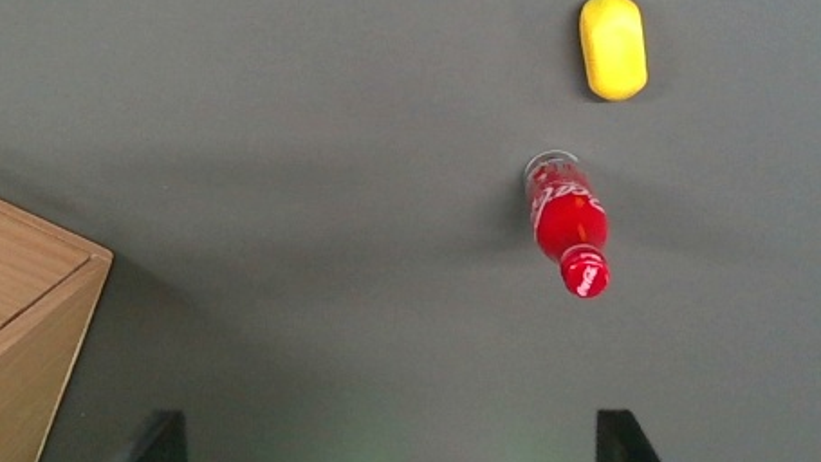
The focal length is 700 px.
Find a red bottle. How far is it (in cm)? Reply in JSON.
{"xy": [569, 219], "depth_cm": 46.3}
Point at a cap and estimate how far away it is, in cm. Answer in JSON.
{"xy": [585, 269], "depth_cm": 41.9}
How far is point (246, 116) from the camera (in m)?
0.587
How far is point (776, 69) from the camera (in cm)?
55.5
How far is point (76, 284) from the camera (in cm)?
57.4
